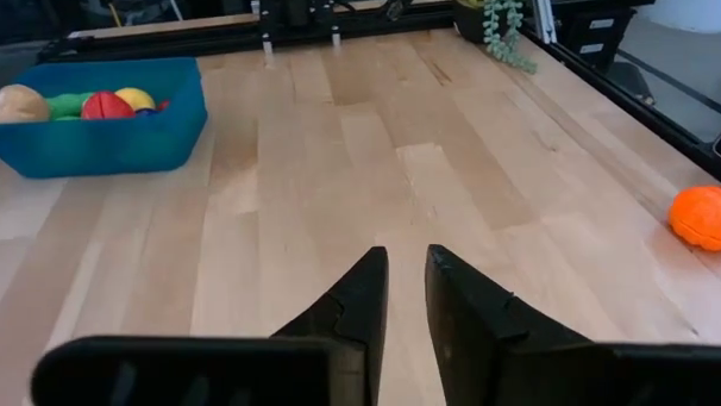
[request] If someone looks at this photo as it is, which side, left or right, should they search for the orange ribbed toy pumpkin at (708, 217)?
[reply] Right
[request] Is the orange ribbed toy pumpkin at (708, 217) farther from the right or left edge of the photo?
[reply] Left
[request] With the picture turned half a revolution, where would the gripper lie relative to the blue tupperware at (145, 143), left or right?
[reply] Left
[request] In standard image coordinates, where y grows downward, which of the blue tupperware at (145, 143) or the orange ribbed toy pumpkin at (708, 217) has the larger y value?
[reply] The orange ribbed toy pumpkin
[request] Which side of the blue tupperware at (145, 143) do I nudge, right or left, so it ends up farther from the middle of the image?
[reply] Right
